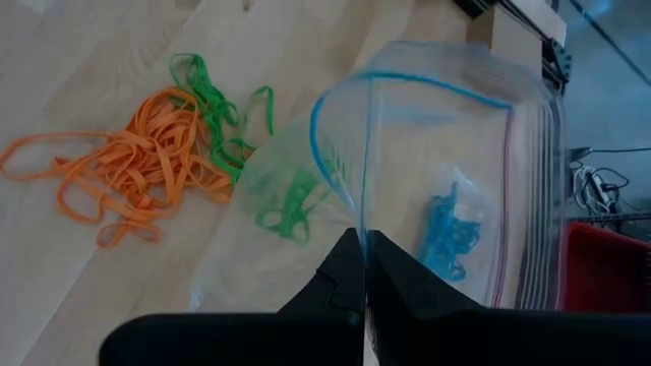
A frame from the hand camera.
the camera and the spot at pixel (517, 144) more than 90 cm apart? no
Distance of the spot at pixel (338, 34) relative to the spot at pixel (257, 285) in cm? 30.2
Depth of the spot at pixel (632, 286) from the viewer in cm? 127.2
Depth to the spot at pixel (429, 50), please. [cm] 46.8
